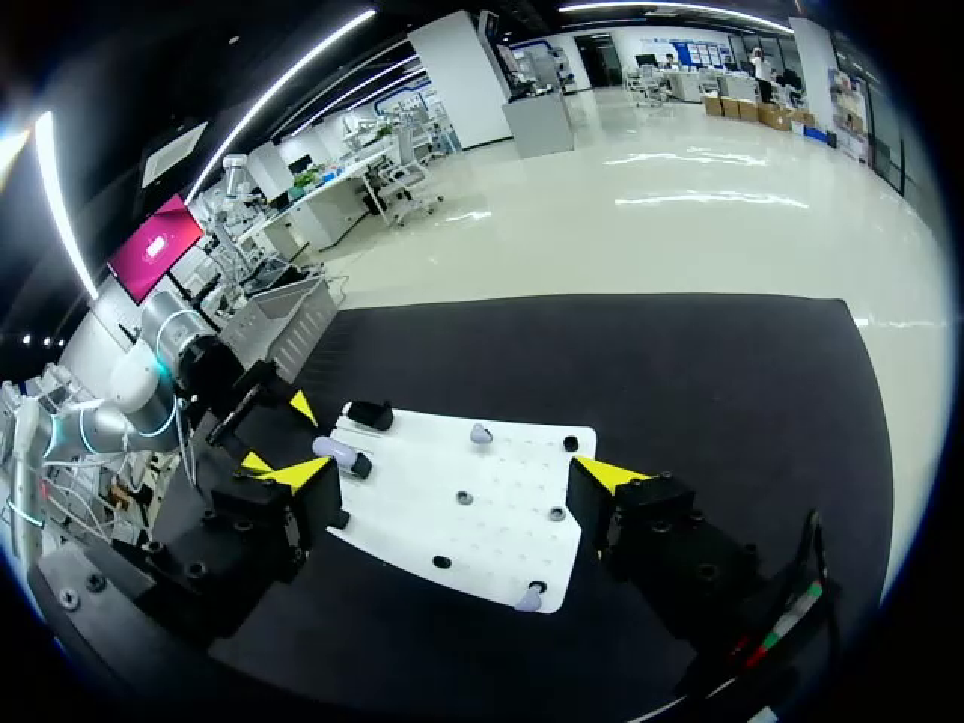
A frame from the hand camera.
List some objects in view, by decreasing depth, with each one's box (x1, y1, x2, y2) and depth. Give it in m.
- white desk: [235, 149, 389, 259]; 3.473 m
- white office chair: [378, 127, 444, 227]; 2.847 m
- gray plastic crate: [220, 279, 337, 383]; 0.461 m
- black plastic part: [346, 401, 393, 431]; 0.323 m
- black plastic part: [351, 452, 372, 479]; 0.288 m
- white perforated board: [330, 405, 596, 613]; 0.251 m

